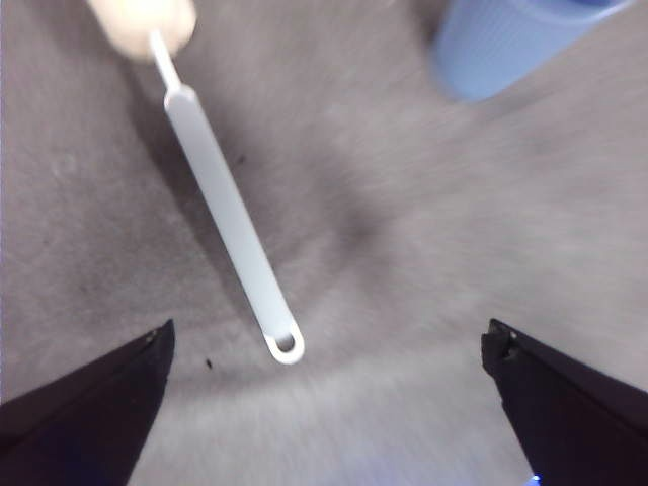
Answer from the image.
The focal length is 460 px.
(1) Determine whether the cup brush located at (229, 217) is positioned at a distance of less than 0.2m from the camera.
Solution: no
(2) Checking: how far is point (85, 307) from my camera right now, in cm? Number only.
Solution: 24.9
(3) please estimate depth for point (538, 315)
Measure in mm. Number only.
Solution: 296
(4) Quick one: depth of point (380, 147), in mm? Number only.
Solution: 305
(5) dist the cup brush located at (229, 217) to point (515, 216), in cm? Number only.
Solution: 18.9
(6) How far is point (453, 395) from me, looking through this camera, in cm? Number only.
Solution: 27.4
